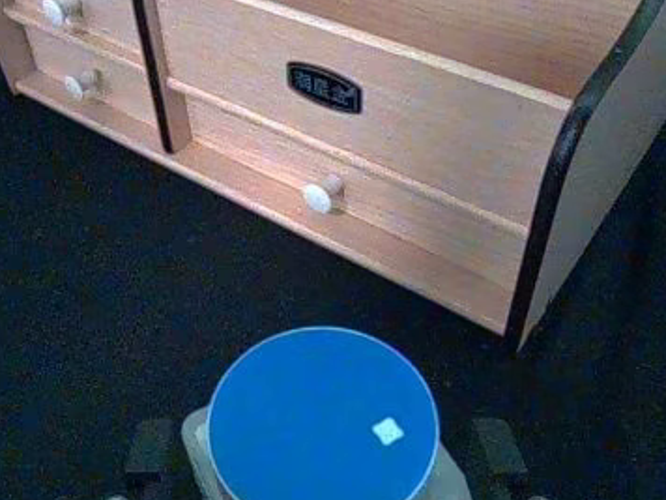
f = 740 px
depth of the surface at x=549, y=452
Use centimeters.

approx. 22.9 cm

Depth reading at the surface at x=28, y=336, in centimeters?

approx. 26.0 cm

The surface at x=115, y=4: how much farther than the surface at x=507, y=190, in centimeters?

approx. 6.3 cm

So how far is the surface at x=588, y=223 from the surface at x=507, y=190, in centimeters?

approx. 5.4 cm

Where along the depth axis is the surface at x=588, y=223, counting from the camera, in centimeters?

approx. 26.5 cm

